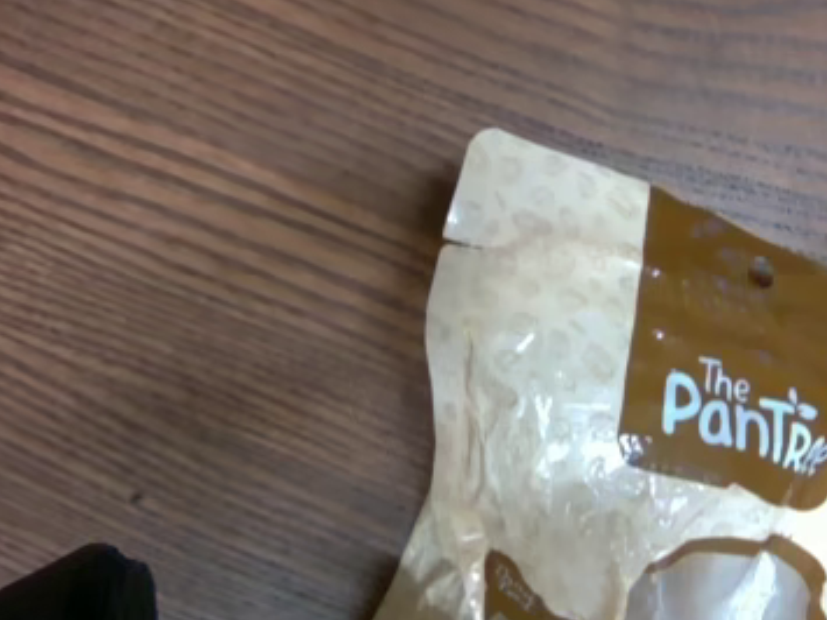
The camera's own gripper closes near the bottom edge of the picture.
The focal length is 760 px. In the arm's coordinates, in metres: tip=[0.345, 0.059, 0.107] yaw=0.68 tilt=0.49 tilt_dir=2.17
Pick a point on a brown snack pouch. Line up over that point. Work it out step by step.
Brown snack pouch: pixel (693, 395)
Spot straight below the gripper: (482, 493)
Gap right in the image ≈ 0.044 m
Gap up in the image ≈ 0.021 m
Image right, in the arm's axes = (cos(yaw), sin(yaw)) = (cos(0.68), sin(0.68)) = (0.778, 0.629)
Image up, in the arm's axes = (-sin(yaw), cos(yaw)) = (-0.629, 0.778)
Move = gap right × image right + gap up × image up = 0.044 × (0.778, 0.629) + 0.021 × (-0.629, 0.778) = (0.021, 0.044) m
New position = tip + move = (0.345, 0.059) + (0.021, 0.044) = (0.366, 0.103) m
Length of the move = √(0.021² + 0.044²) = 0.049 m
Already lined up (within 0.02 m)? 0.049 ≥ 0.02, so no
